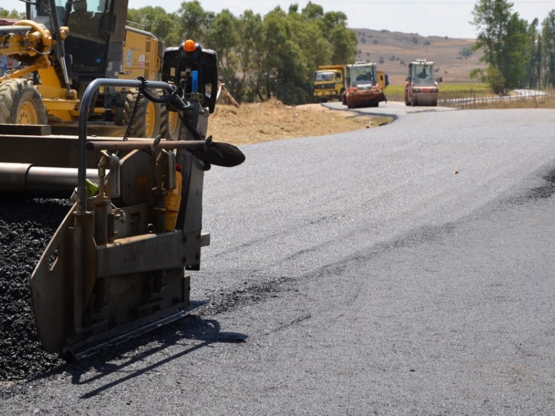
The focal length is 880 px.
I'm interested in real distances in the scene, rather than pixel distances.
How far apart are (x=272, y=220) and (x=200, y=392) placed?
18.2 ft

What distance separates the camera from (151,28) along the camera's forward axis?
6532cm

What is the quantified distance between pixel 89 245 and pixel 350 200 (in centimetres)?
692

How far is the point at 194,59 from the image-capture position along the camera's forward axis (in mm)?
15209

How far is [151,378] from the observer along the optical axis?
431 cm

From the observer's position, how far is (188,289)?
18.4 feet

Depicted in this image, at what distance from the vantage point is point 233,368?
4539mm

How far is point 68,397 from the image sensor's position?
157 inches

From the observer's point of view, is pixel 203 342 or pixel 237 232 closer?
pixel 203 342

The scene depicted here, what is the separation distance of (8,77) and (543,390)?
7.96 meters

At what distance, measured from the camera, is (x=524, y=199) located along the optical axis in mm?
11481

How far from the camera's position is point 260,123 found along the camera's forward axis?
2556 centimetres

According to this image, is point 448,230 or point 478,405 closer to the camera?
point 478,405

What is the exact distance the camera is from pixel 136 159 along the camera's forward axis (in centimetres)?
498

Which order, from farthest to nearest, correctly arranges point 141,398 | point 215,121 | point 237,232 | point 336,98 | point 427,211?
1. point 336,98
2. point 215,121
3. point 427,211
4. point 237,232
5. point 141,398

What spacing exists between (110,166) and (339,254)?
3.76 meters

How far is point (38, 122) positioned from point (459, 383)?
6299 mm

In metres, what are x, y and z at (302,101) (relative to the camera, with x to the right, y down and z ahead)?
(1.87, -7.93, 65.80)

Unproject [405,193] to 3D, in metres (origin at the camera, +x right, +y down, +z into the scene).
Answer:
(1.69, -0.19, 11.70)

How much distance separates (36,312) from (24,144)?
1.91 meters

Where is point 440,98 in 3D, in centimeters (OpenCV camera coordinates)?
(1212, -813, 6588)

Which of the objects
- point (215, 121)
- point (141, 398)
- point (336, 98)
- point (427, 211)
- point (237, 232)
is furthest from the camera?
point (336, 98)

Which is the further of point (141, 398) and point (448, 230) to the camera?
point (448, 230)
